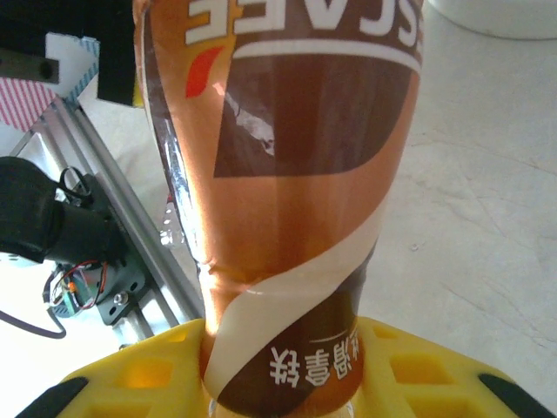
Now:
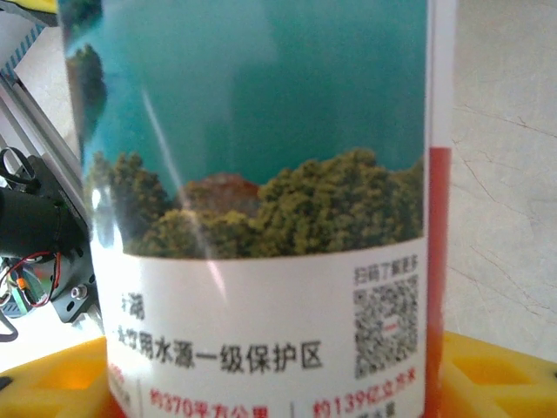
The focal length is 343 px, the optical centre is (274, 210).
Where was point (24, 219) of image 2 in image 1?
[80, 231]
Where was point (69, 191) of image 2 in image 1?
[117, 206]
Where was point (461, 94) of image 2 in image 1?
[476, 135]
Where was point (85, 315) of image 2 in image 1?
[125, 320]
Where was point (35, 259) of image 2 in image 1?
[85, 266]
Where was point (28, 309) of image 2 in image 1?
[75, 311]
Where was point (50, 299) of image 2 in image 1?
[96, 303]
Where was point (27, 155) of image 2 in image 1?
[84, 173]
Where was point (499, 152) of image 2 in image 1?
[511, 191]
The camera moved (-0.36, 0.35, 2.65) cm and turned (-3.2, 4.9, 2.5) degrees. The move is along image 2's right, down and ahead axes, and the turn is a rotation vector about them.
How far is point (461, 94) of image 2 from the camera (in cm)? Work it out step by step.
Same point in image 1: (476, 135)
Lens distortion: small
Corrected for the turn = (476, 135) rotated by (3.2, -4.9, -2.5) degrees = (437, 111)
Shift in x = 437 - 461 = -24 px
Pixels from centre = 437 - 274 = 163 px
Depth = (focal length * move right - pixels from centre * move ahead) / shift = (343 * (-0.36) - 163 * 2.65) / (-24) = (-123.48 - 431.95) / (-24) = -555.43 / (-24) = 23.1 cm
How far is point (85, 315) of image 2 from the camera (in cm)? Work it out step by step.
Same point in image 1: (125, 320)
Lens distortion: small
Corrected for the turn = (125, 320) rotated by (3.2, -4.9, -2.5) degrees = (96, 310)
Shift in x = 96 - 85 = 11 px
Pixels from centre = 96 - 274 = -178 px
Depth = (focal length * move right - pixels from centre * move ahead) / shift = (343 * (-0.36) - (-178) * 2.65) / 11 = (-123.48 - (-471.7)) / 11 = 348.22 / 11 = 31.7 cm
